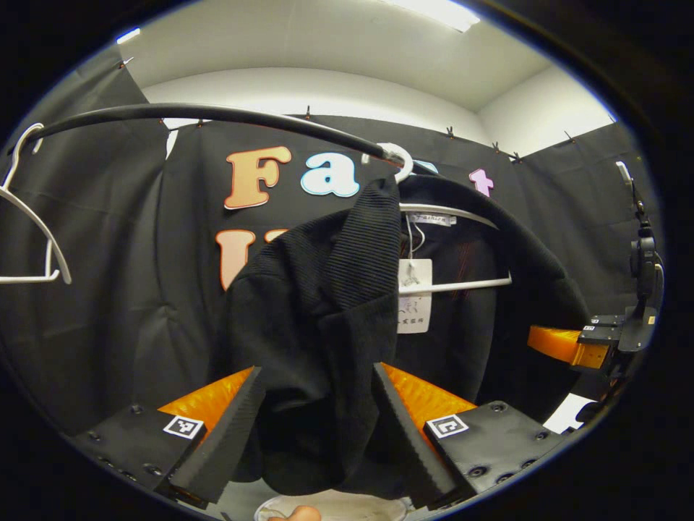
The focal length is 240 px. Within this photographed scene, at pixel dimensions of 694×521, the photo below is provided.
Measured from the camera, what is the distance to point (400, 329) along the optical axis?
0.23m

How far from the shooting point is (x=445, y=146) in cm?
100.2

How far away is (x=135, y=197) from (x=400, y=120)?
148.0 centimetres

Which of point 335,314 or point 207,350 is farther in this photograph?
point 207,350

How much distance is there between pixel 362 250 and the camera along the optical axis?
0.21 metres

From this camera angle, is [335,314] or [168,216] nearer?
[335,314]

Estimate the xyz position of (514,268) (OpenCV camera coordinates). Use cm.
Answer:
(18.1, 0.9, 20.1)

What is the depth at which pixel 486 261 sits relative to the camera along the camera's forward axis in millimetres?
224

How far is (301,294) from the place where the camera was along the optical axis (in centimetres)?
23.1

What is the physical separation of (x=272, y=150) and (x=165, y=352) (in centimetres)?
113.6

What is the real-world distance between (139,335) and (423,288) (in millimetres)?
962

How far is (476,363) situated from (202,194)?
115.2 centimetres

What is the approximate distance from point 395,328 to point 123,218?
946 mm

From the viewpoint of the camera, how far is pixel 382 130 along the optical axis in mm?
1037

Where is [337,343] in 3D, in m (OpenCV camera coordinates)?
(-0.008, 0.091, 0.212)

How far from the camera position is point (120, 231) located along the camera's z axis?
51.8cm

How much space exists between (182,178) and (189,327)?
817mm

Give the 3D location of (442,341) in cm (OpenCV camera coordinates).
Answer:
(10.7, 9.9, 22.4)

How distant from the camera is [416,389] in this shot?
10.4 centimetres

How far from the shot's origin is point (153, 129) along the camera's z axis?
65.1 centimetres
